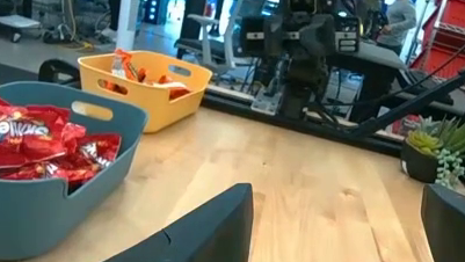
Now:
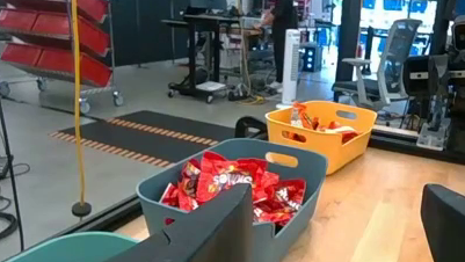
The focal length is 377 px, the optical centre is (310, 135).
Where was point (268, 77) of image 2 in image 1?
[100, 22]
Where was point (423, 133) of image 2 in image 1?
[259, 98]
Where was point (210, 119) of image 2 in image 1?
[16, 63]
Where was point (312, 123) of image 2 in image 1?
[138, 75]
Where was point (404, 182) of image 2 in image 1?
[233, 144]
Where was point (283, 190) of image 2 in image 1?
[91, 145]
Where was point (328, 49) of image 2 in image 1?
[175, 2]
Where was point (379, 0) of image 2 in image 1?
out of view
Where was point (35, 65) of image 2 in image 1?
out of view
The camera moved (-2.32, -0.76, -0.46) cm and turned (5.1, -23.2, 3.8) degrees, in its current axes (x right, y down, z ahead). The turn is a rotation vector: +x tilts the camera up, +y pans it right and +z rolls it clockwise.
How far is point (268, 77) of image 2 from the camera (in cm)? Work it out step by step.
In image 1: (100, 22)
Lens distortion: small
Without the rotation = (100, 22) rotated by (-5.1, 23.2, -3.8) degrees = (268, 77)
Parallax in x = 268 - 268 = 0 px, too small to triangulate
Estimated depth ≈ 477.8 cm
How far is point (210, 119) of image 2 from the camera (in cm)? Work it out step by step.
In image 1: (16, 63)
Lens distortion: too large to triangulate
Estimated depth ≈ 384.0 cm
